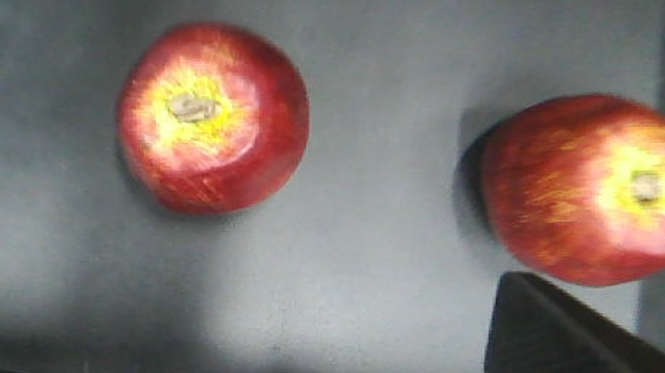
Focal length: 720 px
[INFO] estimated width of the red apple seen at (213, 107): 7 cm
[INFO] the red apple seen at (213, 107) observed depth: 25 cm
